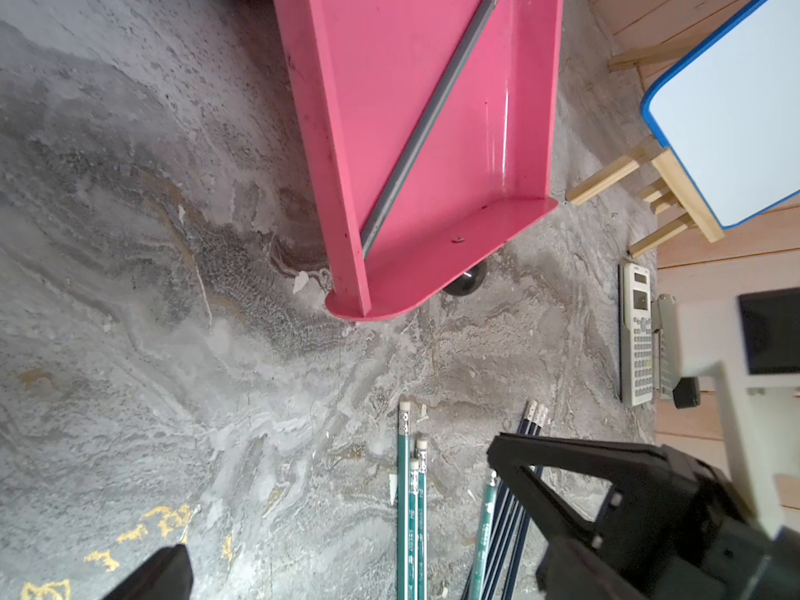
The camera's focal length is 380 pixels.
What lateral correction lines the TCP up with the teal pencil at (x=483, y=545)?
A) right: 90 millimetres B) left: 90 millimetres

A)

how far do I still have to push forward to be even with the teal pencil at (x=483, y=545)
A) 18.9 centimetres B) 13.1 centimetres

B)

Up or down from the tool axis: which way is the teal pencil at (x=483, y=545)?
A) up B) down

B)

